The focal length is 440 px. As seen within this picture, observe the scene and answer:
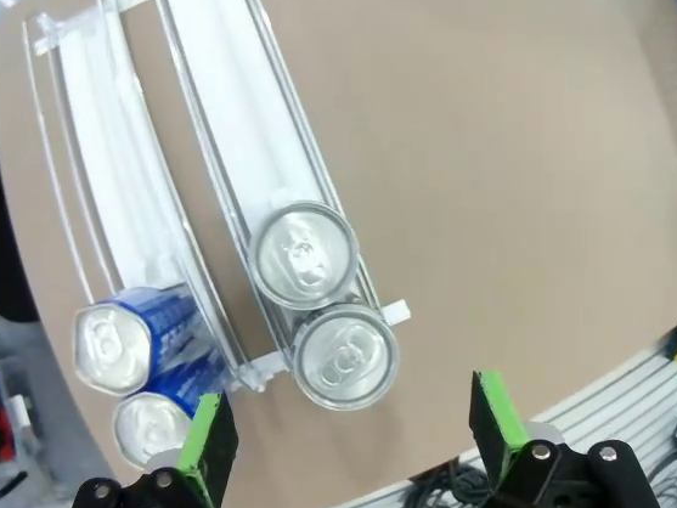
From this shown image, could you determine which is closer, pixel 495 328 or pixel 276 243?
pixel 276 243

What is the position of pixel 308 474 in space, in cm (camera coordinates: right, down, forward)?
(-2.8, 19.9, 36.2)

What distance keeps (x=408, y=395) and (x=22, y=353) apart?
138.4cm

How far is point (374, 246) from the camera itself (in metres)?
0.364

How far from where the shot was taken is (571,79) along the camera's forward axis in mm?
382

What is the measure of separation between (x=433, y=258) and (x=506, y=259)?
0.231 feet

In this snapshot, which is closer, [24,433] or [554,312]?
[554,312]

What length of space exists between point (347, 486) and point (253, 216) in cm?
25.6

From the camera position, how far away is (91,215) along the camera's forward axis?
13.30 inches

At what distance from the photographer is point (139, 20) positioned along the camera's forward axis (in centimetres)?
33.7

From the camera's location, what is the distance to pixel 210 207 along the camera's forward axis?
1.142 feet

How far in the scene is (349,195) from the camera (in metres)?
0.361

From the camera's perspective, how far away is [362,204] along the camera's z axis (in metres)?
0.362

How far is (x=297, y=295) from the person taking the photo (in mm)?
210

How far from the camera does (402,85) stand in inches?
14.35

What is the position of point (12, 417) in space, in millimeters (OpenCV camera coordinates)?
(-1016, 497, 1035)

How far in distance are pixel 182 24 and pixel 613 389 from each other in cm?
71.2

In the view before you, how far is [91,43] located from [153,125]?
4.45 inches

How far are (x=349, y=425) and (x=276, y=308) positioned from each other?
0.403ft

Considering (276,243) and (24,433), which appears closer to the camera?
(276,243)

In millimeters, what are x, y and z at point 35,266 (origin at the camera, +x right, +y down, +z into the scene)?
(-274, 9, 333)

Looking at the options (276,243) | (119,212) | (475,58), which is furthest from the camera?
(475,58)

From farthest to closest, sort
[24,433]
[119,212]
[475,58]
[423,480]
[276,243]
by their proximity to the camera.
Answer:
[24,433] > [423,480] > [475,58] > [119,212] > [276,243]
